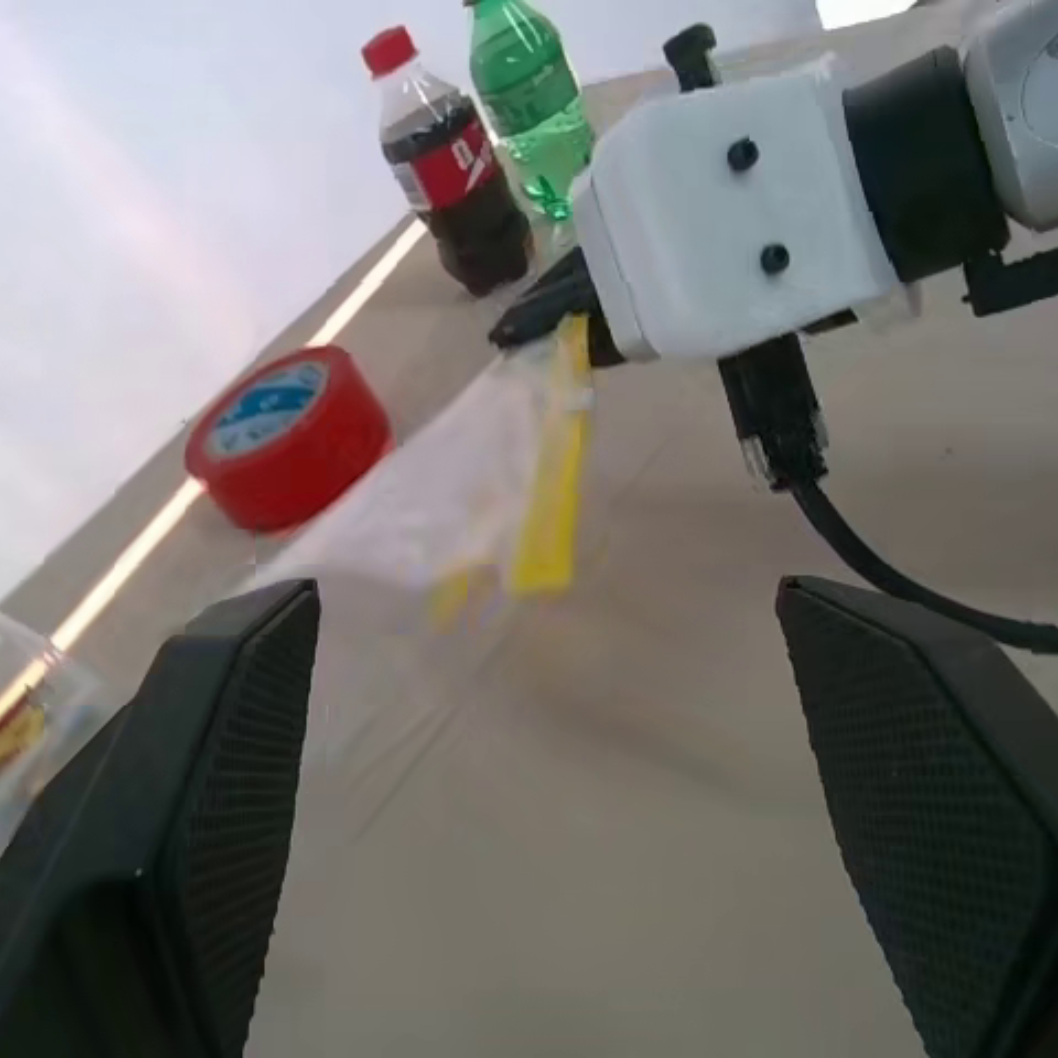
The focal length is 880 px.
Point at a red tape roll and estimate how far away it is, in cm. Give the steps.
Location: (298, 430)
Endpoints: (214, 500), (362, 377)
Apparent size = √((362 - 214)² + (500 - 377)²) = 192 px
Actual size ≈ 11.2 cm
Distance from the camera = focal length · actual size / apparent size = 880 · 11.2 / 192 = 51.3 cm
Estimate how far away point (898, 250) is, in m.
0.180
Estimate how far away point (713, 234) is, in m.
0.168
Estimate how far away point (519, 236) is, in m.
0.582
